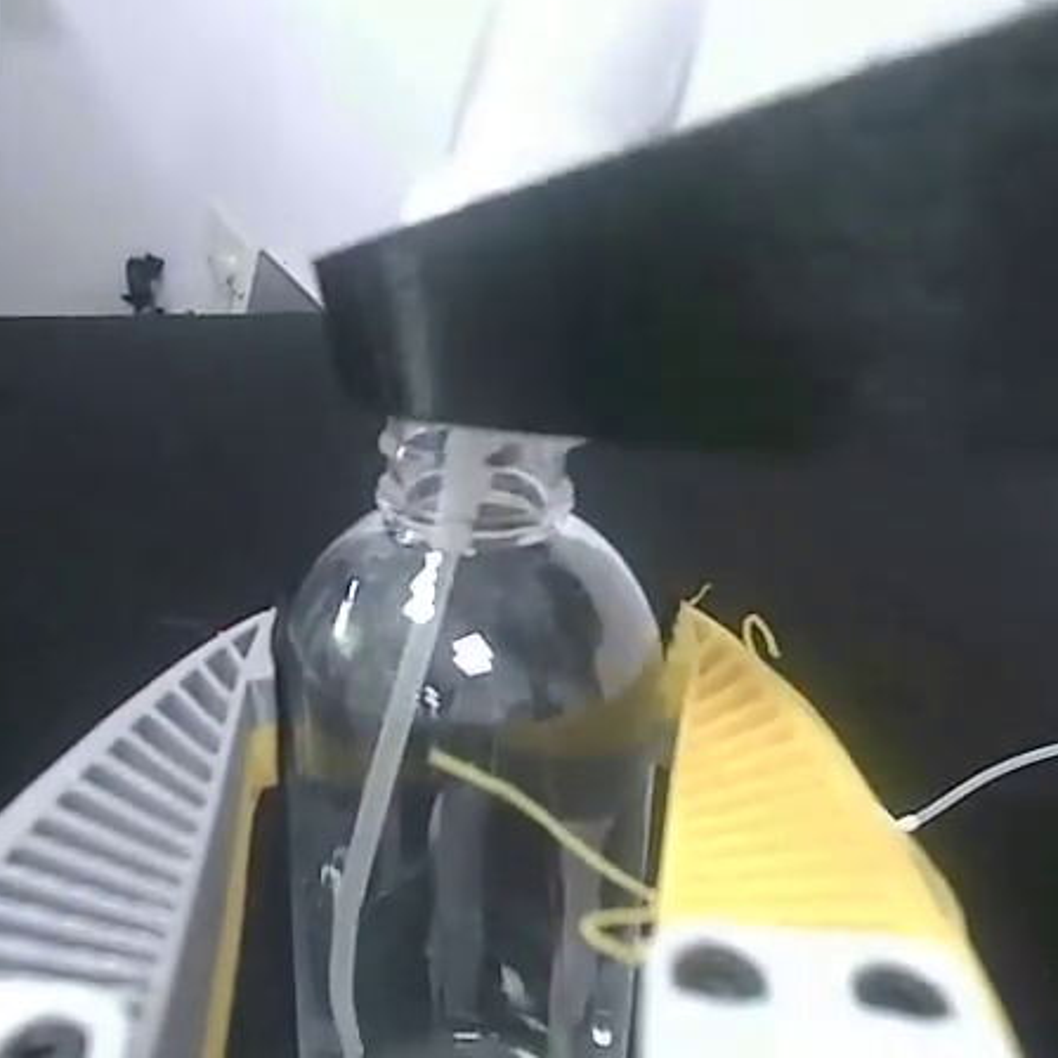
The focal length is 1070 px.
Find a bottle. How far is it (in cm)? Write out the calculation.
Location: (468, 627)
Opposite edges: (284, 740), (660, 740)
Span in pixels = 660 - 284 = 376 px
True span ~ 4.2 cm
Distance = focal length * true span / span in pixels = 1070 * 4.2 / 376 = 12.0 cm
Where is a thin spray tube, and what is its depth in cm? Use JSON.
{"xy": [464, 490], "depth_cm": 11.5}
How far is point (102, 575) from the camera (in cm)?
36.4
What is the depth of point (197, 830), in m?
0.096
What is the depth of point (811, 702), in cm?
40.4
